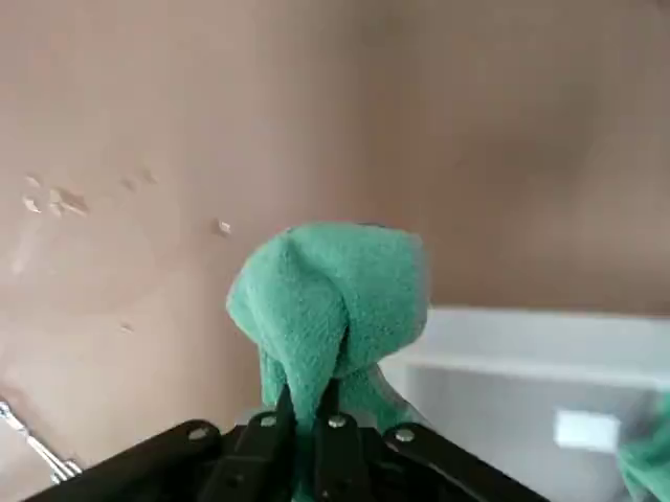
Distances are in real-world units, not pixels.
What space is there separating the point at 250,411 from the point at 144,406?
6.17 inches

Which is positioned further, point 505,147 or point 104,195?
point 104,195

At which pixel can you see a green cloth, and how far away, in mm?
(330,302), 128 mm

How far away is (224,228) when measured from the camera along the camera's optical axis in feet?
1.270

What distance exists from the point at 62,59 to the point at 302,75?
239 millimetres

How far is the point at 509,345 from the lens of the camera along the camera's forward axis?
0.955 feet

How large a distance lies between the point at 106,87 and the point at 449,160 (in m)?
0.315

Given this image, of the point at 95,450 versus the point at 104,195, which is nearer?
the point at 104,195

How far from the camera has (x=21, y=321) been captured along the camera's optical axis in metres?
0.530

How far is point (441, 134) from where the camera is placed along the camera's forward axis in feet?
0.991

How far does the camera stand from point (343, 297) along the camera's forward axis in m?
0.130

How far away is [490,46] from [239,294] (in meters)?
0.248

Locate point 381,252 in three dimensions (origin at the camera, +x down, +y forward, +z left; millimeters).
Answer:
(-1, 133, -15)

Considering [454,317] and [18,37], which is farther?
[18,37]

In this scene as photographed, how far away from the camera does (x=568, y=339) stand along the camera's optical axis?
0.295m

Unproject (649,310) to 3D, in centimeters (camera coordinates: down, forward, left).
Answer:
(4.0, 30.3, -23.5)

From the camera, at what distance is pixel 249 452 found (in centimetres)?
9.3

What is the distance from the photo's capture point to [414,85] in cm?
29.6
